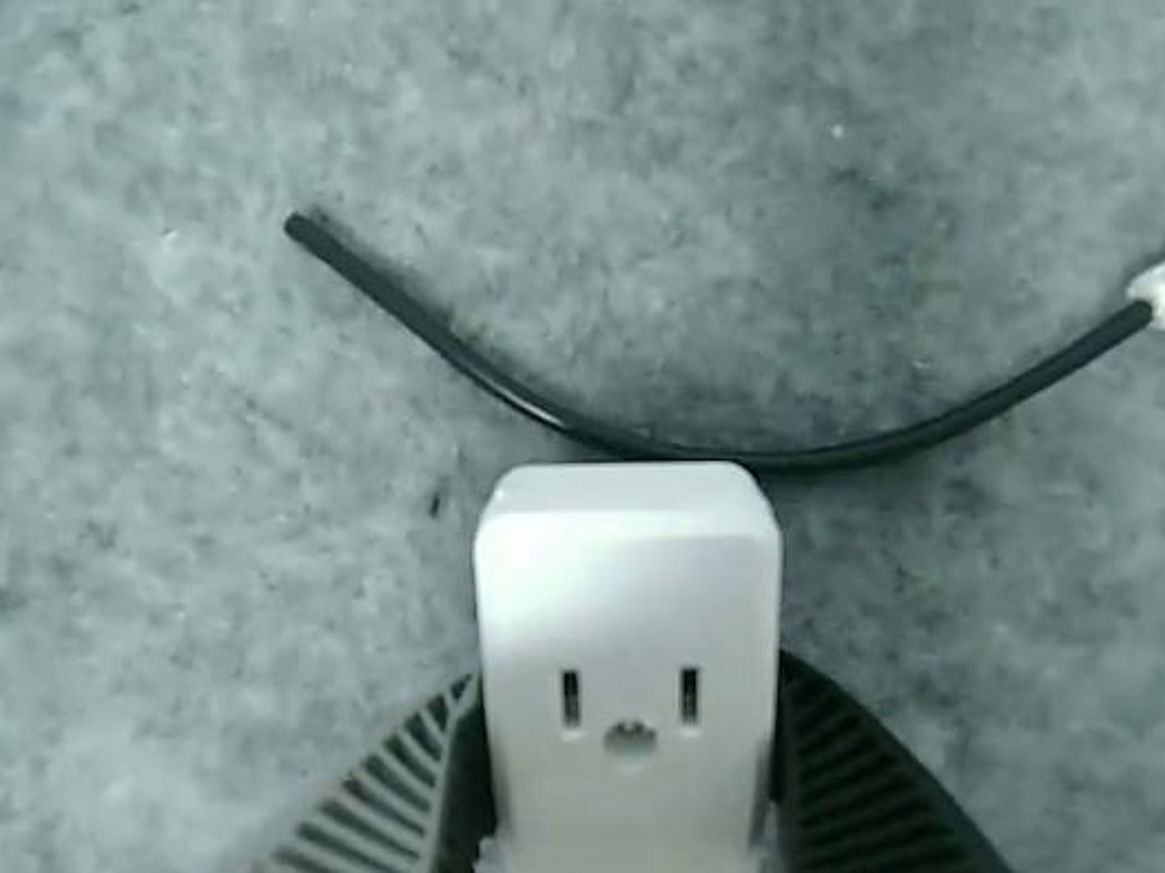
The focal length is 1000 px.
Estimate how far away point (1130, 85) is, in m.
0.142
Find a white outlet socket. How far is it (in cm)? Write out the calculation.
Pixel: (627, 632)
Edge pixels: (483, 692), (776, 692)
Span in the image = 776 - 483 = 293 px
Actual span ~ 3.1 cm
Depth = focal length * actual span / span in the image = 1000 * 3.1 / 293 = 10.6 cm
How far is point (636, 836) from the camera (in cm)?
11.3
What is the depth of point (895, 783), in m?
0.101
